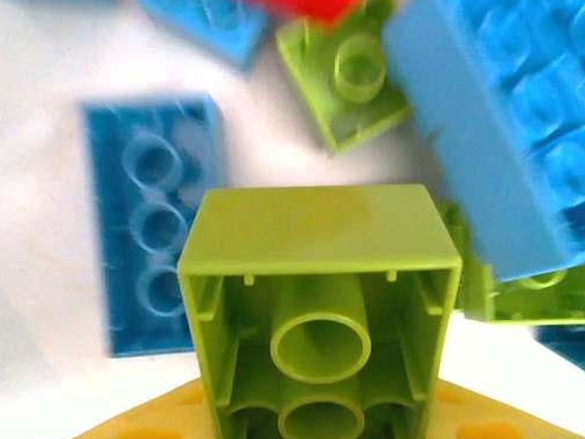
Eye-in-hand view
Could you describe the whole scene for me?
This is a close-up of plastic toy building bricks scattered on a pale surface. A green brick with its hollow underside showing is in front, with blue and green bricks around it and a bit of red at the top. Much of the background is blurry, and orange-yellow pieces show at the bottom edge.
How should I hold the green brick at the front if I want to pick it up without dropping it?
Grip it by opposite side walls.
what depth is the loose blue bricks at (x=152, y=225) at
4.6 inches
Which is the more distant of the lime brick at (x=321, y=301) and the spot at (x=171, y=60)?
the spot at (x=171, y=60)
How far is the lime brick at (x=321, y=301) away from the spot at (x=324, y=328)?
0.4 inches
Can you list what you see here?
I can see green and blue toy bricks, part of something red, and orange-yellow pieces at the bottom edge, all over a pale surface.
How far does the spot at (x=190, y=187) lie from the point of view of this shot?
4.6 inches
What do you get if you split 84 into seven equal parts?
Each part is 12.
